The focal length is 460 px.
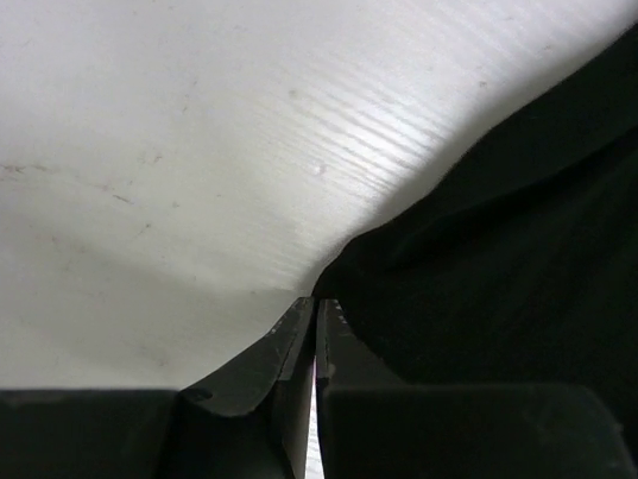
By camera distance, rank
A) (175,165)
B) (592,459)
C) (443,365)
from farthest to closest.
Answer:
(443,365)
(175,165)
(592,459)

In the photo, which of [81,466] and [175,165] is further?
[175,165]

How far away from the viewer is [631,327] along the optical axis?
7.30 inches

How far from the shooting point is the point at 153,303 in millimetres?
148

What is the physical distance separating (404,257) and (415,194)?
22 millimetres

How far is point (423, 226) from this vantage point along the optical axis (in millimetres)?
157

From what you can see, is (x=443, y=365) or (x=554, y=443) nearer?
(x=554, y=443)

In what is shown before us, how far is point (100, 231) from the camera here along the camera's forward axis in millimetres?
141

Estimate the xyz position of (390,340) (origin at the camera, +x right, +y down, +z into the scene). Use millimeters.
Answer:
(26, 36, 164)

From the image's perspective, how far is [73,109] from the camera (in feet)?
0.444

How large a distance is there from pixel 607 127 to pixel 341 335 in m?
0.131

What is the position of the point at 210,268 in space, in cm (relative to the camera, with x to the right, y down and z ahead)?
(-3.5, 0.9, 15.0)

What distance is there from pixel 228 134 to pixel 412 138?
6.1 cm

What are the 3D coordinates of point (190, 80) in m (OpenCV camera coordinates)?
(-0.038, -0.048, 0.141)

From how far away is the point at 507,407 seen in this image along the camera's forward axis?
0.032m

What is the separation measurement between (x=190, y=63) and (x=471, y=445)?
0.137m

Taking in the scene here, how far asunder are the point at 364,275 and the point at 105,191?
0.086 meters

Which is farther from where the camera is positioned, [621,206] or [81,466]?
[621,206]

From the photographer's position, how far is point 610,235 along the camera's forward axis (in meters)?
0.177

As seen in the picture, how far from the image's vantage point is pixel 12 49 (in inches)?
5.13

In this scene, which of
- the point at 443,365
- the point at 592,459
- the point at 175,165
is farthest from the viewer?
the point at 443,365

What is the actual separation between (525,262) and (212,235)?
0.113m

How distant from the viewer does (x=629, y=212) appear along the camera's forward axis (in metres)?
0.177
